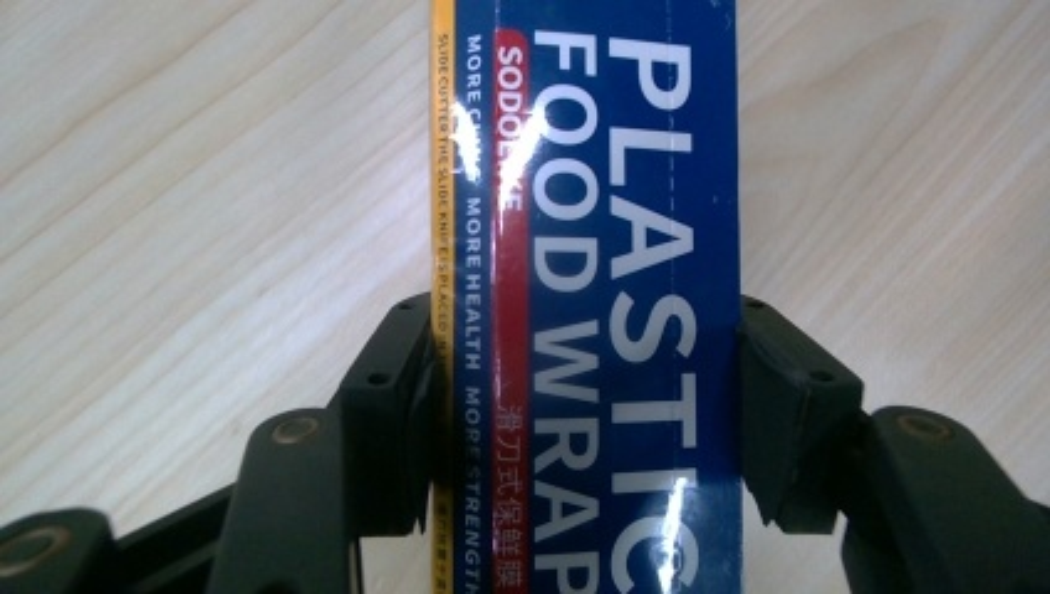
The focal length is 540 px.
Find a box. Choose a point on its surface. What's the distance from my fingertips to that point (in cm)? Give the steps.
Where the fingertips would meet: at (571, 333), depth ~ 11.4 cm
Box: at (585, 310), depth ~ 8.6 cm
Ahead = object depth - fingertip depth = 8.6 - 11.4 = -2.8 cm
Right of the fingertips ~ 0.0 cm
Down from the fingertips ~ -0.5 cm
Distance = sqrt(ahead**2 + right**2 + down**2) = sqrt((-2.8)**2 + 0.0**2 + (-0.5)**2) = 2.8 cm
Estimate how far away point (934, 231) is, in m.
0.158
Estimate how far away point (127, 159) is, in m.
0.133
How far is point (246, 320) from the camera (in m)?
0.138
